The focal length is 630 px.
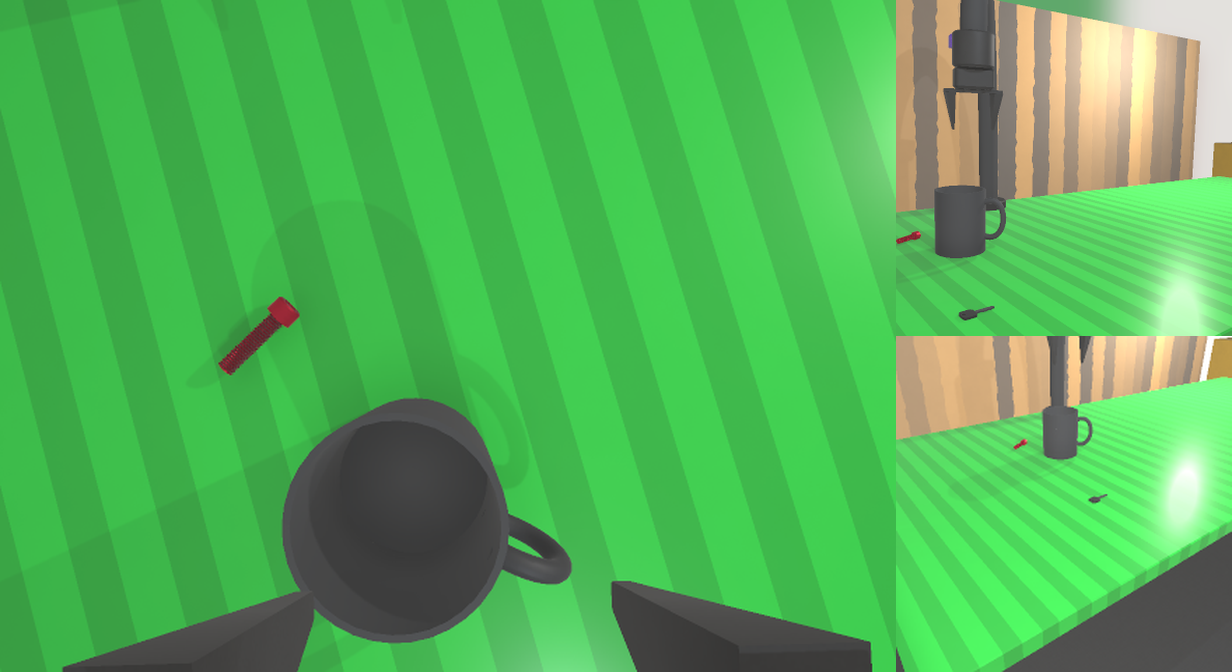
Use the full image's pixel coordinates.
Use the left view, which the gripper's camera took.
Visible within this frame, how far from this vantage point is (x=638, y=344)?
1.149 ft

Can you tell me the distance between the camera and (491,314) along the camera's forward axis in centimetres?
35.2

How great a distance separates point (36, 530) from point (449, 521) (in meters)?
0.229

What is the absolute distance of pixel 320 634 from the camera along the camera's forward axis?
345mm

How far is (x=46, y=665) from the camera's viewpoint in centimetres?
34.6

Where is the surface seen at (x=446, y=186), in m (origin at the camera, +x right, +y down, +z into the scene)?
(-0.001, -0.084, 0.355)

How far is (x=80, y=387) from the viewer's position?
0.353 metres

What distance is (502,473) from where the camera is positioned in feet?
1.141

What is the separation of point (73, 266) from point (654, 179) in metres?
0.329

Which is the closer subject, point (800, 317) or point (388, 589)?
point (388, 589)

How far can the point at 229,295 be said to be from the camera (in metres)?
0.354

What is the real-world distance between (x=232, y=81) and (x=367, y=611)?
0.290m

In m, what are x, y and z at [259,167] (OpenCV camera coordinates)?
(-0.106, -0.095, 0.357)

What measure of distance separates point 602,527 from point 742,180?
0.679ft

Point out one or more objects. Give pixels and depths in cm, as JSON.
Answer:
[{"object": "bolt", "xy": [260, 333], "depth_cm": 34.1}, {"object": "mug", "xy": [406, 524], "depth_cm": 34.3}]

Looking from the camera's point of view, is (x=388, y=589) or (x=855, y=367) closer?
(x=388, y=589)

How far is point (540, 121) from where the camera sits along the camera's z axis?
1.170ft
